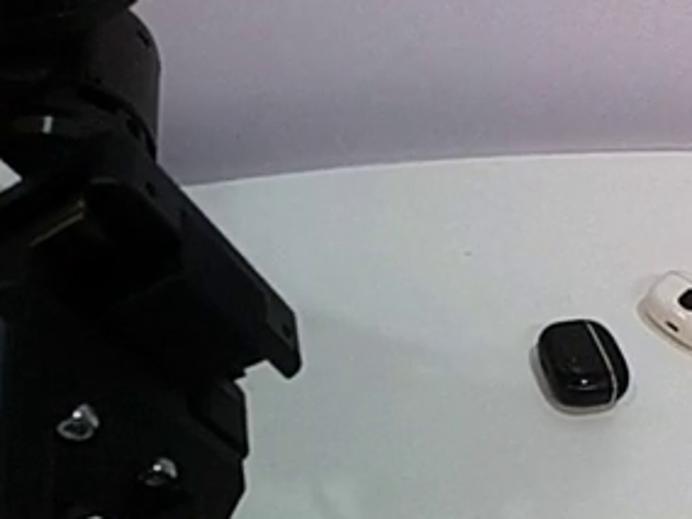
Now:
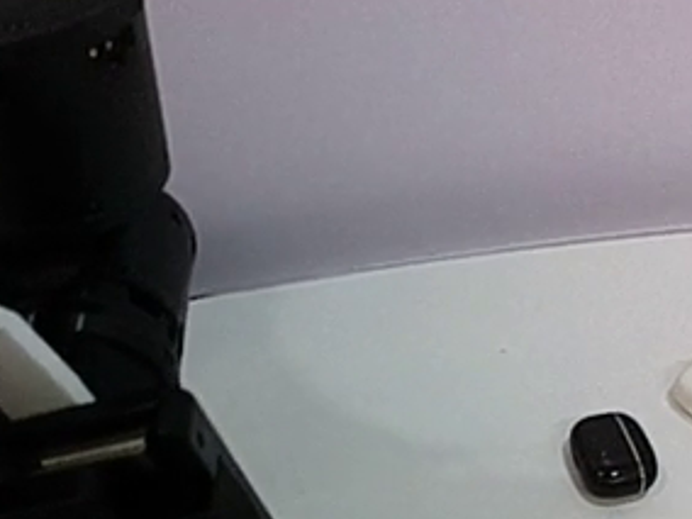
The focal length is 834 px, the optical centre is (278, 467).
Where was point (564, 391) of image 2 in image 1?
[532, 296]
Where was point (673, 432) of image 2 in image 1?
[644, 345]
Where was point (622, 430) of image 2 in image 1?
[593, 338]
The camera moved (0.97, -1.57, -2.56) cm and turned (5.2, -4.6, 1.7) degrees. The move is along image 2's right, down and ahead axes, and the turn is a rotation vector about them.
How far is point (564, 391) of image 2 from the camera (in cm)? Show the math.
Same point in image 1: (532, 296)
Lens distortion: too large to triangulate
Depth by eye ≈ 49.1 cm
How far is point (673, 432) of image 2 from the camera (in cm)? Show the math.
Same point in image 1: (644, 345)
Lens distortion: too large to triangulate
Depth by eye ≈ 45.8 cm
